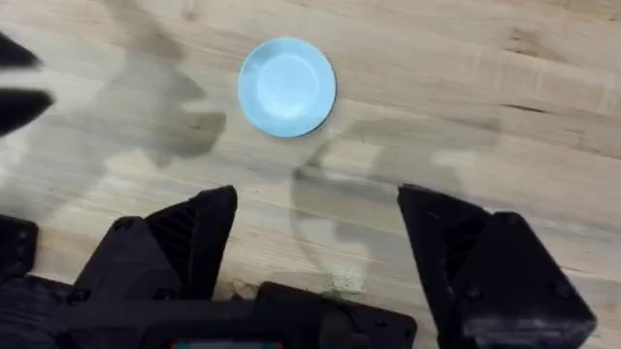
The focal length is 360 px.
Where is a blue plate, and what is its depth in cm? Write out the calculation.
Pixel: (287, 81)
Edge pixels: (286, 38), (286, 137)
Apparent size = 137 - 38 = 99 px
True size ≈ 11.3 cm
Depth = focal length × true size / apparent size = 360 × 11.3 / 99 = 41.1 cm
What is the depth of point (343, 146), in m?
0.424
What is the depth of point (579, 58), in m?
0.398
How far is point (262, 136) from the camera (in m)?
0.429
